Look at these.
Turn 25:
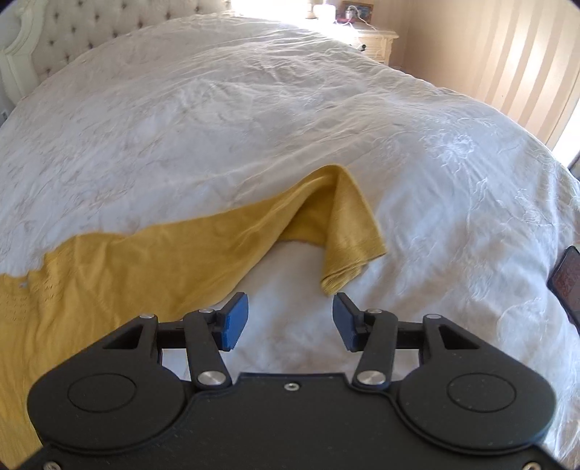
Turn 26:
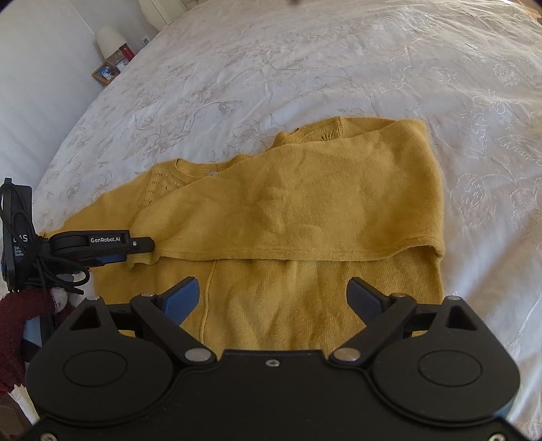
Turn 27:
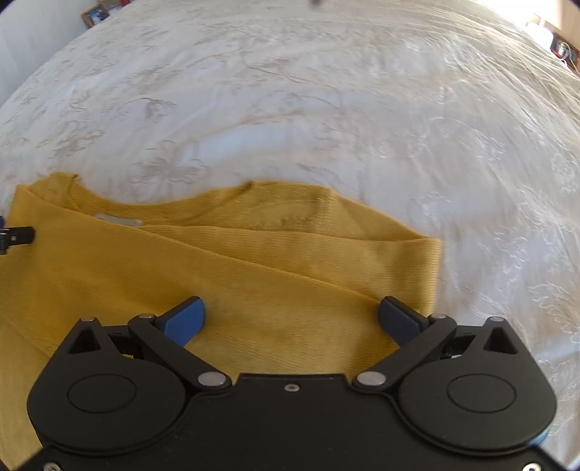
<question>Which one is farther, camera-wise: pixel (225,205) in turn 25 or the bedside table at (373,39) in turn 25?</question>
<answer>The bedside table at (373,39) in turn 25</answer>
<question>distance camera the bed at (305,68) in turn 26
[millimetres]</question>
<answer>350 mm</answer>
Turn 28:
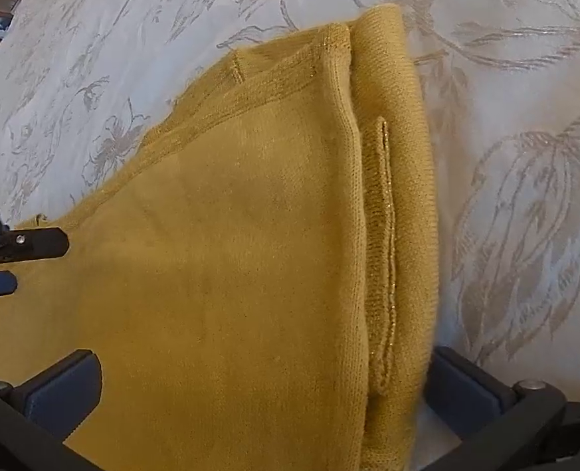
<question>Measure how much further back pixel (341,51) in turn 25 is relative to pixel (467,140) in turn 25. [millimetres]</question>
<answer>361 mm</answer>
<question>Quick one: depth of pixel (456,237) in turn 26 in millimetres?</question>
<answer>170 mm</answer>
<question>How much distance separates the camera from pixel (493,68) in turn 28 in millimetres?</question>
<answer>131 mm</answer>
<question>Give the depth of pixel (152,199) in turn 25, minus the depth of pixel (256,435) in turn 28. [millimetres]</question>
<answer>217 mm</answer>
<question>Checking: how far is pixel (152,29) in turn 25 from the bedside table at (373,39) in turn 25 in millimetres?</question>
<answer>1157 mm</answer>
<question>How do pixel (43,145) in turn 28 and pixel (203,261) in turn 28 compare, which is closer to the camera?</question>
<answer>Pixel (203,261) in turn 28</answer>
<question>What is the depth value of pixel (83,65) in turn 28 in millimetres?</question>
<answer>446 mm</answer>
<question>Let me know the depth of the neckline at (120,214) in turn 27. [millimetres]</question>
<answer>174 mm</answer>
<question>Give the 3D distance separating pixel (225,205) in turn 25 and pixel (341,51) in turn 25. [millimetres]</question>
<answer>637 mm</answer>
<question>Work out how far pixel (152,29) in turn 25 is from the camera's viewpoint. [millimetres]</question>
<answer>845 mm</answer>
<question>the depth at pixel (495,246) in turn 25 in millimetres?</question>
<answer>217 mm</answer>
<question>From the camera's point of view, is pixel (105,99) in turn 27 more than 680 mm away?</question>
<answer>No</answer>
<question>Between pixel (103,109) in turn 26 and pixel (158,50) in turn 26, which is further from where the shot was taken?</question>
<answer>Pixel (158,50) in turn 26</answer>
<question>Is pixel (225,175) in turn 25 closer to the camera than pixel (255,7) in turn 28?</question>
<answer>No</answer>
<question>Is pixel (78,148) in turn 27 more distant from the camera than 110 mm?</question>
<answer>Yes</answer>
